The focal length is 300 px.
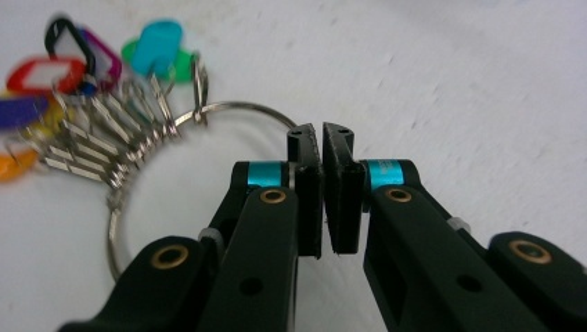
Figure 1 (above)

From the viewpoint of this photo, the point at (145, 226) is 12.0 cm away.
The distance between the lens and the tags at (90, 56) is 15.6 cm.
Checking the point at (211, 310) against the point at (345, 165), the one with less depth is the point at (211, 310).
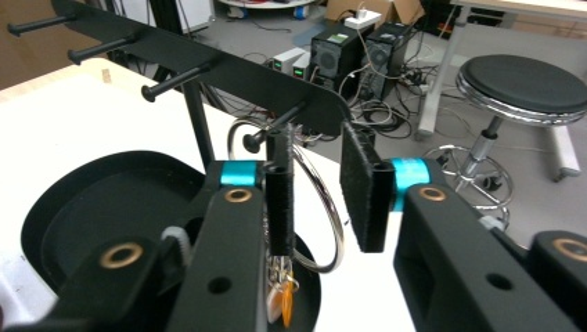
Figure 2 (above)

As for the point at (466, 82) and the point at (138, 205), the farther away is the point at (466, 82).
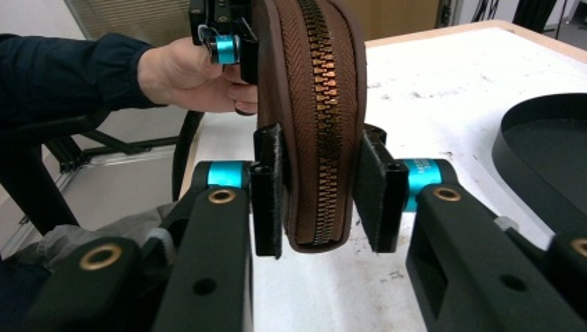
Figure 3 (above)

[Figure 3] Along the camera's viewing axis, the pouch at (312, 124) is 9.0 cm out.
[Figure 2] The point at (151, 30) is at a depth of 18.8 cm.
